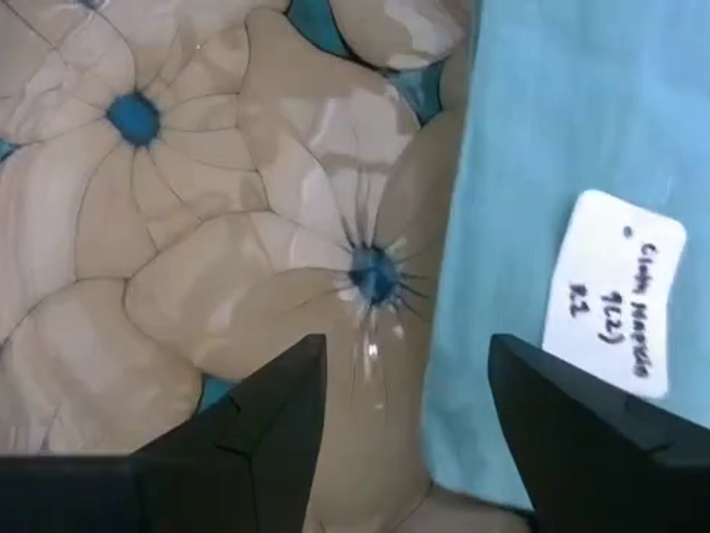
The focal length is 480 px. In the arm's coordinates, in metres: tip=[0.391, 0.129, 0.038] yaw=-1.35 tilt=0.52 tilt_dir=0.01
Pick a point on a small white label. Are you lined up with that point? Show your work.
Small white label: at (623, 242)
Spot straight below the gripper: (385, 349)
Offset right in the image ≈ 0.072 m
Offset up in the image ≈ 0.032 m
Image right, in the arm's axes = (cos(yaw), sin(yaw)) = (cos(-1.35), sin(-1.35)) = (0.219, -0.976)
Image up, in the arm's axes = (-sin(yaw), cos(yaw)) = (0.976, 0.219)
Move = offset right × image right + offset up × image up = 0.072 × (0.219, -0.976) + 0.032 × (0.976, 0.219) = (0.047, -0.063) m
Goal = tip + move = (0.391, 0.129) + (0.047, -0.063) = (0.438, 0.066) m
Distance to move = √(0.047² + (-0.063)²) = 0.079 m
Lined up (within 0.02 m)? 0.079 ≥ 0.02, so no
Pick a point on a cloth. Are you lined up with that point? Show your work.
Cloth: at (650, 101)
Spot straight below the gripper: (385, 349)
Offset right in the image ≈ 0.080 m
Offset up in the image ≈ 0.075 m
Image right, in the arm's axes = (cos(yaw), sin(yaw)) = (cos(-1.35), sin(-1.35)) = (0.219, -0.976)
Image up, in the arm's axes = (-sin(yaw), cos(yaw)) = (0.976, 0.219)
Move = offset right × image right + offset up × image up = 0.080 × (0.219, -0.976) + 0.075 × (0.976, 0.219) = (0.091, -0.062) m
Goal = tip + move = (0.391, 0.129) + (0.091, -0.062) = (0.482, 0.067) m
Distance to move = √(0.091² + (-0.062)²) = 0.110 m
Lined up (within 0.02 m)? 0.110 ≥ 0.02, so no
